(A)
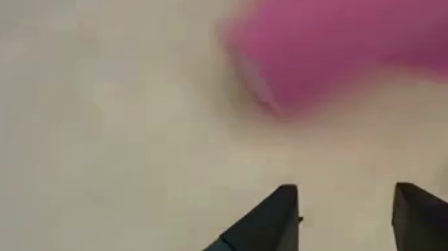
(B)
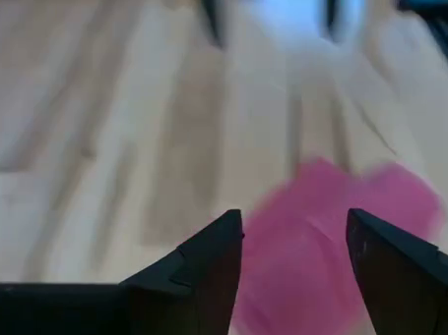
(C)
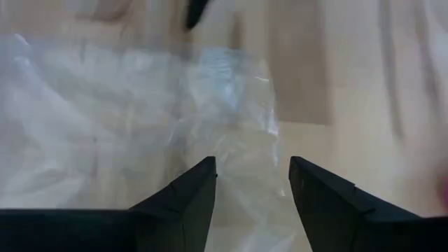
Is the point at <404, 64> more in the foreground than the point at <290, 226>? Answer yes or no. no
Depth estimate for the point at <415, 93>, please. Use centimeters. Along the camera's viewing axis, the point at <415, 93> is 17.1 cm out.
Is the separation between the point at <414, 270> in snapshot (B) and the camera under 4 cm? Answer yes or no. no
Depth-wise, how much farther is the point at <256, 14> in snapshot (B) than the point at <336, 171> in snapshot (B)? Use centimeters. Taking the point at <336, 171> in snapshot (B) as the reference, the point at <256, 14> in snapshot (B) is farther away by 13.4 cm.
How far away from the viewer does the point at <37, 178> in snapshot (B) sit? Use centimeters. The point at <37, 178> in snapshot (B) appears at a camera distance of 23.5 cm.
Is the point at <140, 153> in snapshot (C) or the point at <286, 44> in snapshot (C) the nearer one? Of the point at <140, 153> in snapshot (C) and the point at <286, 44> in snapshot (C), nearest the camera position is the point at <140, 153> in snapshot (C).
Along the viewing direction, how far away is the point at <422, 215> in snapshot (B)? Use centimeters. Seen from the camera, the point at <422, 215> in snapshot (B) lies at a depth of 17.5 cm.
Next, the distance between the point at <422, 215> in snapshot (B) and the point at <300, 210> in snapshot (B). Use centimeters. The direct distance between the point at <422, 215> in snapshot (B) and the point at <300, 210> in snapshot (B) works out to 7.1 cm.
